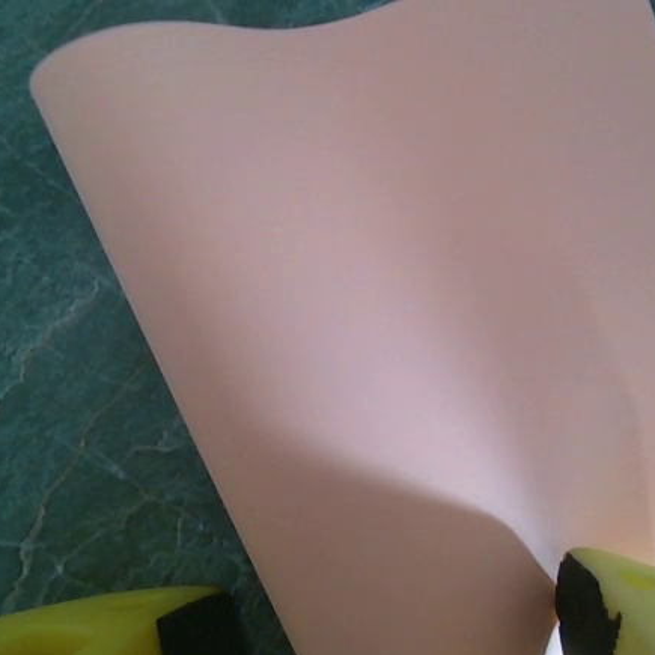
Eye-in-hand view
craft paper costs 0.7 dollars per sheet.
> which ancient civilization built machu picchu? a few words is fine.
the inca
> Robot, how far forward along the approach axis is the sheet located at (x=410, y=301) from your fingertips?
14 mm ahead.
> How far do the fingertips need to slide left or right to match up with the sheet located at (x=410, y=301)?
4 mm to the right, approximately.
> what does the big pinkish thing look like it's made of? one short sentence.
it looks like it's made of paper or thin card.
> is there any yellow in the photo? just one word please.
yes
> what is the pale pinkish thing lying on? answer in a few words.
a green marbled surface
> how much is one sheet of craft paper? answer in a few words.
0.7 dollars
